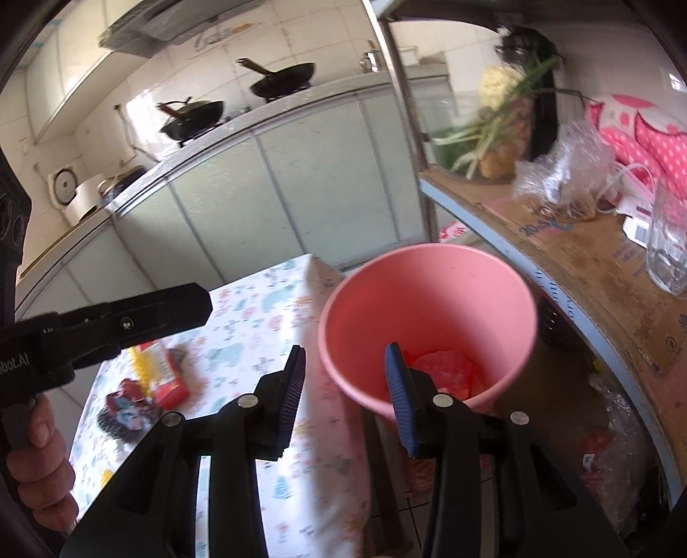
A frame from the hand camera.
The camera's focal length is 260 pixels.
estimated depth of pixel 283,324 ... 31.6 centimetres
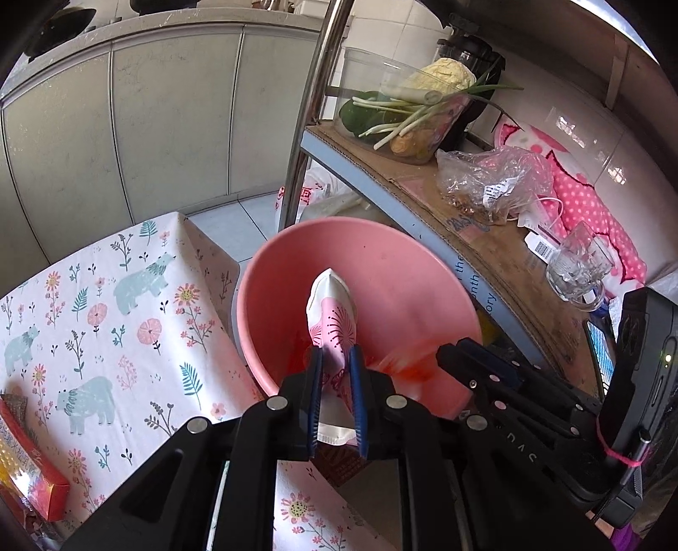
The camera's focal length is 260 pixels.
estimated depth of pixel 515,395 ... 10.7 centimetres
